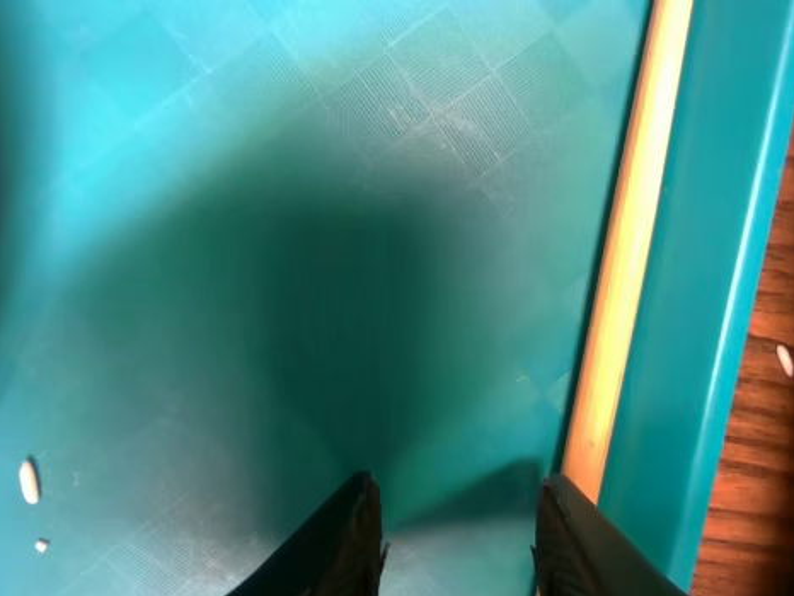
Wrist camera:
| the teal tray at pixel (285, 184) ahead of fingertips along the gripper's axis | 1.8 centimetres |
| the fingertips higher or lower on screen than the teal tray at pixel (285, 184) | Lower |
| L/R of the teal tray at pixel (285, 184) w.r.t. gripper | Left |
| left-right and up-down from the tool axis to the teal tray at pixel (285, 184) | Left: 2.8 centimetres, up: 5.1 centimetres |
